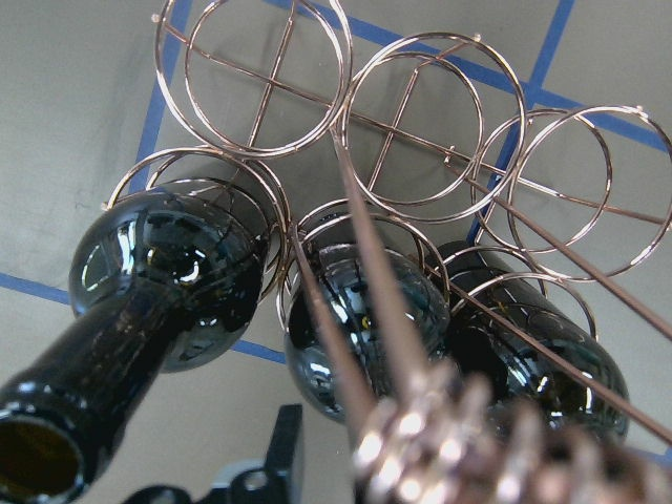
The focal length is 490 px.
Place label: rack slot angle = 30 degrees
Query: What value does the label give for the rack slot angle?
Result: 30 degrees
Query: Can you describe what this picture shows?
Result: A copper-coloured wire rack with round rings holds dark bottles in some of its spaces, seen from above on a grey surface marked with blue lines.
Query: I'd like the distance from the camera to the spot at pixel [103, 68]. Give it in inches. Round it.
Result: 12 in.
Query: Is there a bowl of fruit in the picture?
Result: No
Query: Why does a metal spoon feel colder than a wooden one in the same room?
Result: Metal conducts heat away from your hand faster than wood does.
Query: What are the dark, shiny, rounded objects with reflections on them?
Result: Dark glass bottles
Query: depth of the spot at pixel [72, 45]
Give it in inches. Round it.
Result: 12 in.
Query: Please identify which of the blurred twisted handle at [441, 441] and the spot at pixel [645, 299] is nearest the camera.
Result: The blurred twisted handle at [441, 441].
